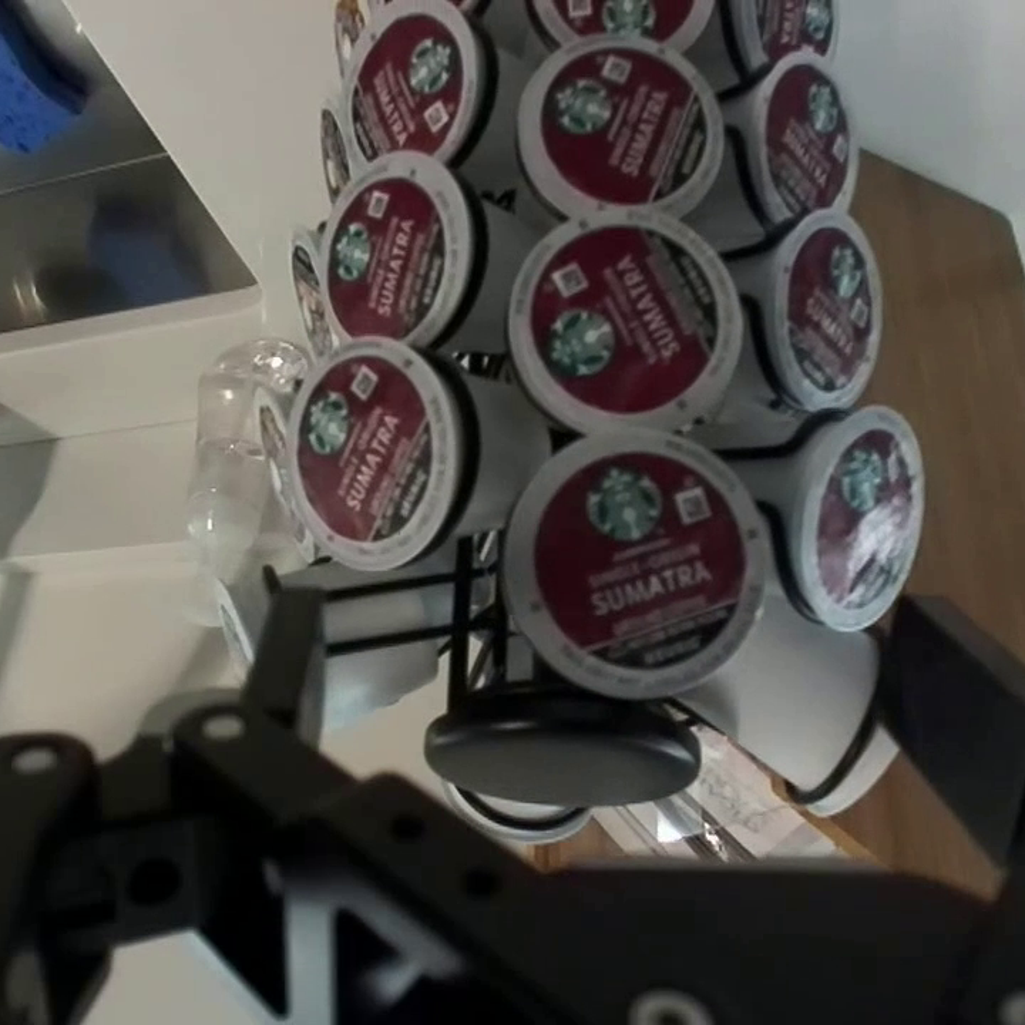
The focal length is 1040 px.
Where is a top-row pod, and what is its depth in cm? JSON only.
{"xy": [639, 561], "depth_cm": 19.0}
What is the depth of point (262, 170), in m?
0.541
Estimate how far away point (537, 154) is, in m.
0.244
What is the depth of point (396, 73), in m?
0.276
